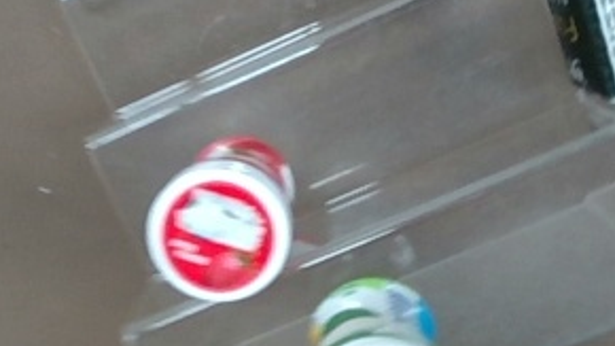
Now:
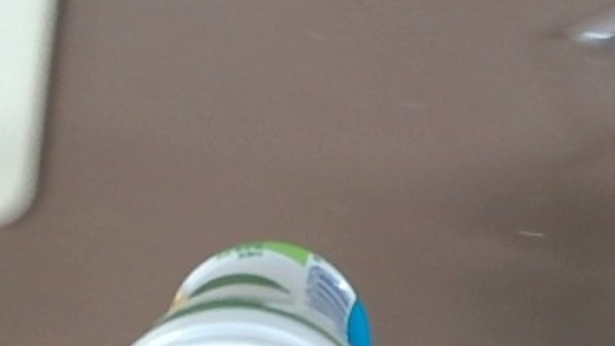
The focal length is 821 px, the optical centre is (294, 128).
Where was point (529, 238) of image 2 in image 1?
[39, 193]
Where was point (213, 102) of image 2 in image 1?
out of view
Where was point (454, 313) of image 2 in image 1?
out of view
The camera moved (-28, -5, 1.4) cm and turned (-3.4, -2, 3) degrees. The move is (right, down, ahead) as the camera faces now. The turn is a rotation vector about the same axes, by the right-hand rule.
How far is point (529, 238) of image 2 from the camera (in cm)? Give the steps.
Match in image 1: (39, 193)
Lens distortion: small
Corrected for the turn = (39, 193) rotated by (3.4, 2, -3) degrees = (73, 156)
Parallax in x = 73 - 529 = -456 px
Pixels from centre = 73 - 294 = -221 px
Depth = (focal length * move right - pixels from centre * move ahead) / parallax = (821 * (-28) - (-221) * 1.4) / (-456) = (-22988 - (-309.4)) / (-456) = -22678.6 / (-456) = 49.7 cm
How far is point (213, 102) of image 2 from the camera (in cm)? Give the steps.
Match in image 1: out of view, so can't triangulate
Estimated depth ~ 49.2 cm
